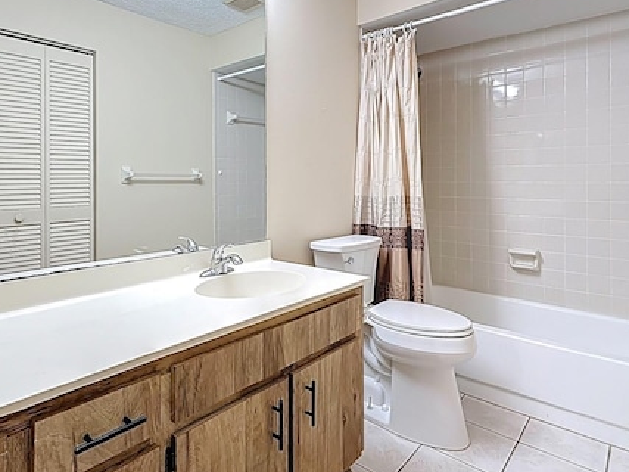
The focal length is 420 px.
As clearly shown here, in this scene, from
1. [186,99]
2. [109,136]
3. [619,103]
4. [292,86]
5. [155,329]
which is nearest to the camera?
[155,329]

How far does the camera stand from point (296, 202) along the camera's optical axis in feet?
6.69

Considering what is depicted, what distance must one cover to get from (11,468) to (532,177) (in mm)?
2820

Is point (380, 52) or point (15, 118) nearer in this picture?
point (15, 118)

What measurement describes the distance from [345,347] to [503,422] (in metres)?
1.08

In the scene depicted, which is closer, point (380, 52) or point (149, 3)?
point (149, 3)

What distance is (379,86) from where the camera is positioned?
2.31 metres

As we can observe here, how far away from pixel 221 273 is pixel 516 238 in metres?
2.04

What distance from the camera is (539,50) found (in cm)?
258

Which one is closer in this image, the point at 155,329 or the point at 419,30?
the point at 155,329

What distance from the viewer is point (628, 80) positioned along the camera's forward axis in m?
2.36

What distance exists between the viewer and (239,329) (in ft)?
3.50

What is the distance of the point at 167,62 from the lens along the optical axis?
149cm

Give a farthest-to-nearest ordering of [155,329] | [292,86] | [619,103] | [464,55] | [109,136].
[464,55] > [619,103] > [292,86] > [109,136] > [155,329]

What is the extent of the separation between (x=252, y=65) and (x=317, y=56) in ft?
1.47

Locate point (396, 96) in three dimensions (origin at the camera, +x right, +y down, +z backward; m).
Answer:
(0.44, -0.76, -2.27)

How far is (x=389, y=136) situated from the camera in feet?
7.52

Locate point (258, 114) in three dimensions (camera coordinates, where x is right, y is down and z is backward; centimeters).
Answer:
(-25, -54, -181)

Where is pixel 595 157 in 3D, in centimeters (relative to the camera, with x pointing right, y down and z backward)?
(159, -46, -250)

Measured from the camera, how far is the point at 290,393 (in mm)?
1246

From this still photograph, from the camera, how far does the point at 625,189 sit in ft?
7.99

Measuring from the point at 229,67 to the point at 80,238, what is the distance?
918 millimetres

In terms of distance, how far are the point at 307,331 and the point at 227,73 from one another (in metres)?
1.10
